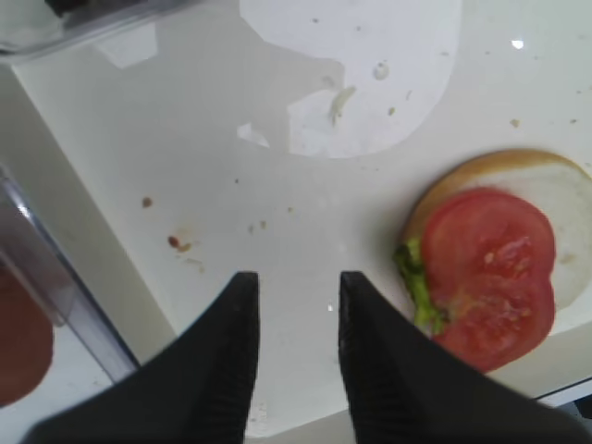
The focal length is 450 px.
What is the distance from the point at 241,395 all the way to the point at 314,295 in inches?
4.63

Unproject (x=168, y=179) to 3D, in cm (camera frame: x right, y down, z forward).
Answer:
(-4.9, -0.8, 17.1)

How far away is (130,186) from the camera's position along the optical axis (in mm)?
170

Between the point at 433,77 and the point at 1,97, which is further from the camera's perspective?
the point at 433,77

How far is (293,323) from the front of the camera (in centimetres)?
21.5

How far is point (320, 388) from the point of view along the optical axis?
238 millimetres

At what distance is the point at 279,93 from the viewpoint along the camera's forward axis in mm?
163

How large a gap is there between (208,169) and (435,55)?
0.307ft

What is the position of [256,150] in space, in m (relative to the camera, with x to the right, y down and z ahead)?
(-0.015, -0.019, 0.172)

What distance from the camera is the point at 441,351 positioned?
7.9cm

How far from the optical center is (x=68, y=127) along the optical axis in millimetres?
157

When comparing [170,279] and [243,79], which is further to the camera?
[170,279]

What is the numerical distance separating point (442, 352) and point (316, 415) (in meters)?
0.193

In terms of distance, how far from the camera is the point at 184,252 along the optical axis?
0.615 ft

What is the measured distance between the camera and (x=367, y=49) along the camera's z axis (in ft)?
0.528

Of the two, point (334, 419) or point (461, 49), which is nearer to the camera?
point (461, 49)

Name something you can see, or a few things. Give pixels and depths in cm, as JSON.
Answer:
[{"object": "tomato slices", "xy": [490, 272], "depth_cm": 18.3}]

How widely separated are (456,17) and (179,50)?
3.81 inches
